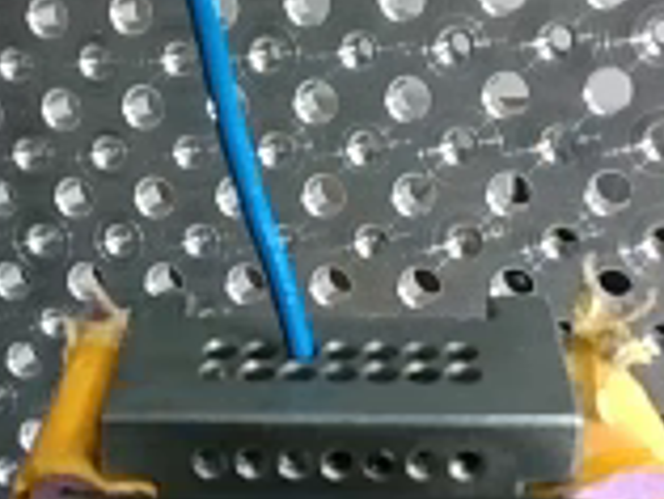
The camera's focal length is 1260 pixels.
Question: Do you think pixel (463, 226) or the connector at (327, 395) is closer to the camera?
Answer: the connector at (327, 395)

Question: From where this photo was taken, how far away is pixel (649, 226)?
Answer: 25 centimetres

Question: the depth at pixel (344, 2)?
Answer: 25 centimetres

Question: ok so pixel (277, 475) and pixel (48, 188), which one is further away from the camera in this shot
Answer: pixel (48, 188)

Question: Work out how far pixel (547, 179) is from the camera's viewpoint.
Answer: 25 centimetres

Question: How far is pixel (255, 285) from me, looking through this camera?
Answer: 28 centimetres

